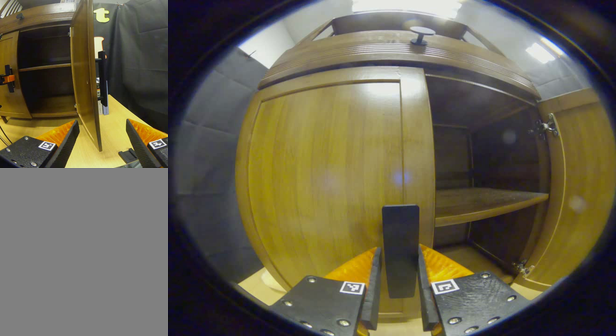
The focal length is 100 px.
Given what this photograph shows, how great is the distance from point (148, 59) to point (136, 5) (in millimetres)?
553

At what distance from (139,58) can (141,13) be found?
418 mm

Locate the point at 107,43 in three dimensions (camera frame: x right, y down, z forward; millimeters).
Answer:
(205, -419, 807)

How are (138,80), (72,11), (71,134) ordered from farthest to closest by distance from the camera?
(138,80) > (72,11) > (71,134)

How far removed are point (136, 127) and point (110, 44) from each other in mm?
867

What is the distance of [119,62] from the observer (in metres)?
0.774

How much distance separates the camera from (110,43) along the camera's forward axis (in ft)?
2.636

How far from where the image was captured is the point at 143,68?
1.877ft

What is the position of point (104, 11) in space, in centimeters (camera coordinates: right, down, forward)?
(17.2, -82.9, 72.9)

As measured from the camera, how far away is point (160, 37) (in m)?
0.393

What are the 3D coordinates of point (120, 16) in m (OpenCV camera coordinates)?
(0.319, -0.743, 0.685)

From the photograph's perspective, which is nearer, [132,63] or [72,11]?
[72,11]

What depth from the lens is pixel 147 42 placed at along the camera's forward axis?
500 millimetres

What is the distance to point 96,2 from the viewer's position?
0.713 metres

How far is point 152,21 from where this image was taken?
404mm

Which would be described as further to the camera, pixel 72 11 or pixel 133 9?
pixel 133 9

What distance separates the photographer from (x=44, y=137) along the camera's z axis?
0.303 feet

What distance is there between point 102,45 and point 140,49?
36.5 centimetres

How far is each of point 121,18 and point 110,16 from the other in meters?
0.118

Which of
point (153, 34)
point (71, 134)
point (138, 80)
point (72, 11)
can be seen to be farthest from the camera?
point (138, 80)

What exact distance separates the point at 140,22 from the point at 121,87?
0.631 m

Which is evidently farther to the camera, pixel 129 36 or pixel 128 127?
pixel 129 36

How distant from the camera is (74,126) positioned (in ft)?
0.434
